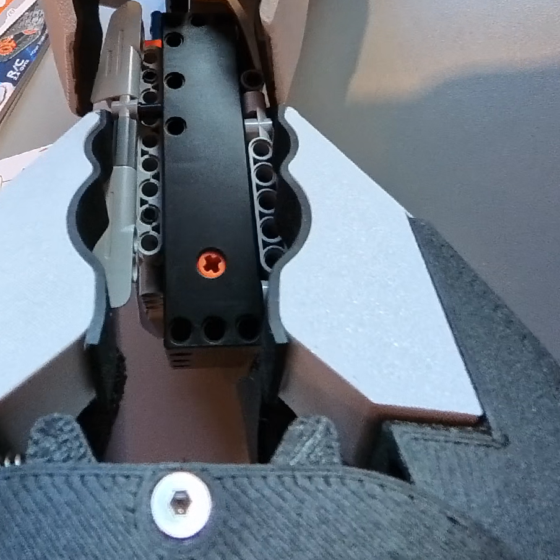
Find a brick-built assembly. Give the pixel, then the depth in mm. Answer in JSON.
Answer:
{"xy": [203, 206], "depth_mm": 130}

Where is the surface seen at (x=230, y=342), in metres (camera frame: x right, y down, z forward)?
(-0.013, 0.013, 0.123)

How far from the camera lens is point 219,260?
12.8 cm

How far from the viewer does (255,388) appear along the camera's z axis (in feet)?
0.59

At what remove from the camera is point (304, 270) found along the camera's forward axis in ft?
0.28

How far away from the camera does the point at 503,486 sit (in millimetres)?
67

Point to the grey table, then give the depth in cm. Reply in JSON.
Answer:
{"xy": [534, 174], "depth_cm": 16.6}

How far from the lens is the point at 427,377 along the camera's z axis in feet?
0.25

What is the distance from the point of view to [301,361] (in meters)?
0.07

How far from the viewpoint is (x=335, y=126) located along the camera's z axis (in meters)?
0.19

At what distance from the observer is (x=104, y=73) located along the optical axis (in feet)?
0.45

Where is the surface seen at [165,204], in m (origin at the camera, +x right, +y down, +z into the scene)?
(-0.031, -0.020, 0.128)
